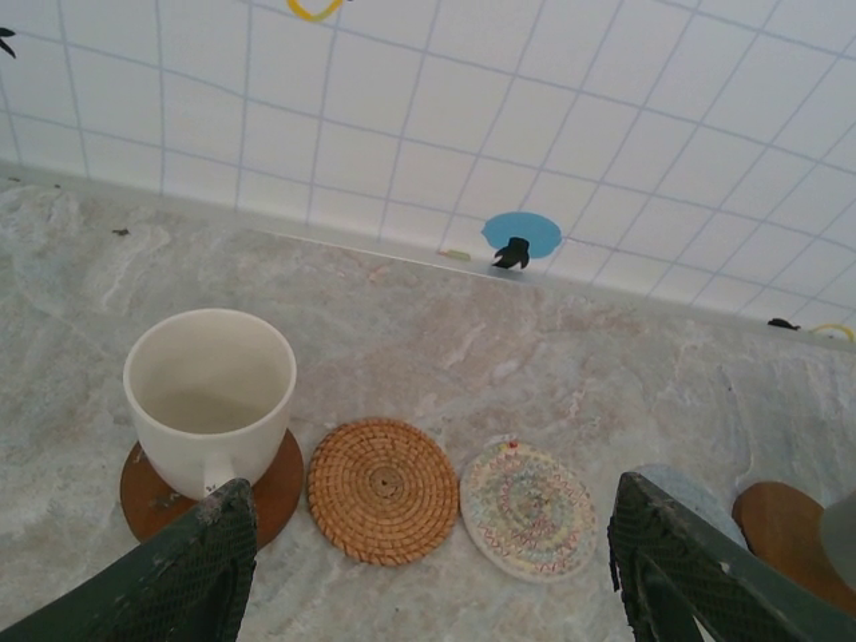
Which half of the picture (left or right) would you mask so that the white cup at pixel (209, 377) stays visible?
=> right
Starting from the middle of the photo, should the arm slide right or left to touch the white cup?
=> left
